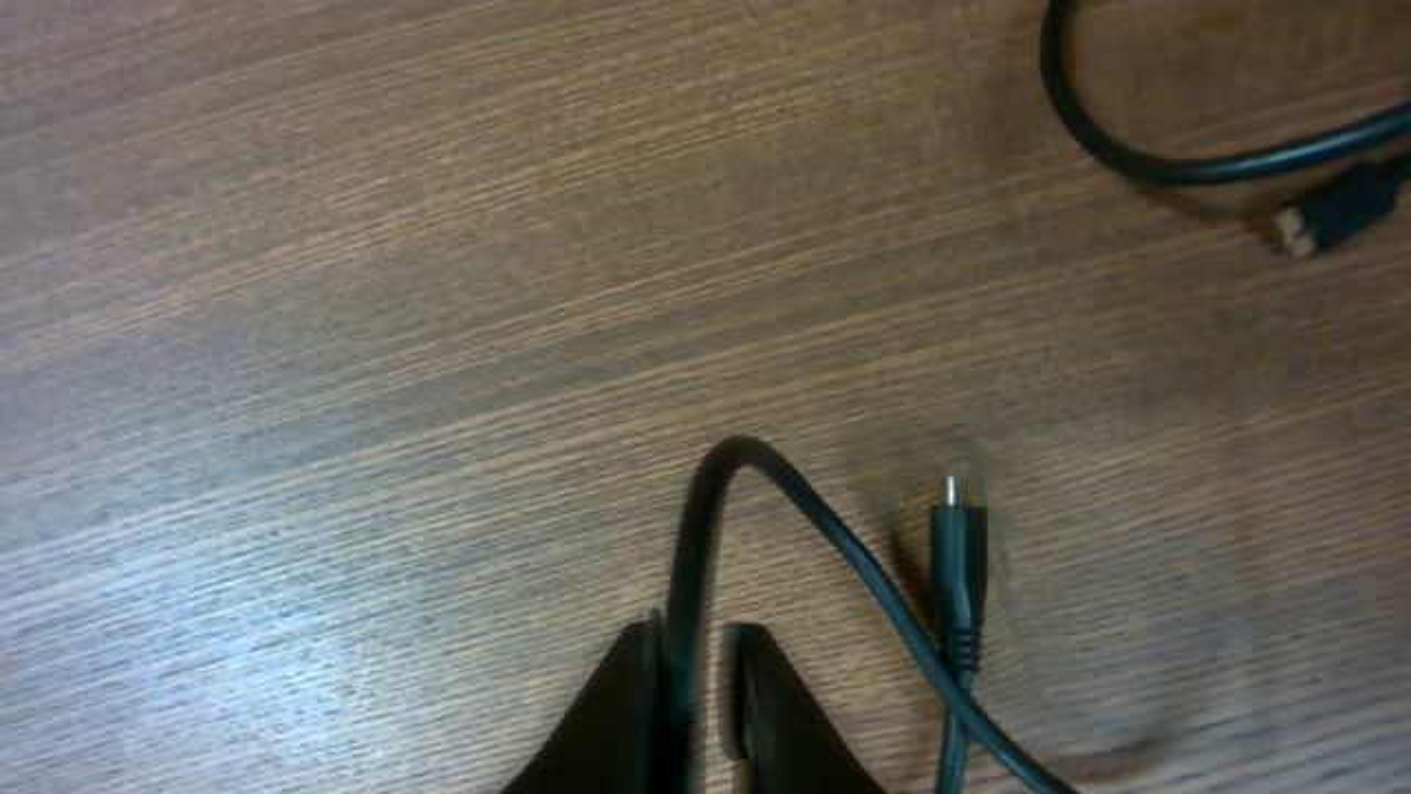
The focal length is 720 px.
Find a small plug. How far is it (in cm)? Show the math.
Pixel: (1350, 201)
Edges: (1327, 181), (1357, 232)
Apparent size = sqrt((1357 - 1327)^2 + (232 - 181)^2) = 59 px
Real size ≈ 1.5 cm
Depth = focal length * real size / apparent size = 720 * 1.5 / 59 = 18.3 cm
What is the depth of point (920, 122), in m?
0.201
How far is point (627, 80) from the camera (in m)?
0.212
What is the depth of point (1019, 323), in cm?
18.6
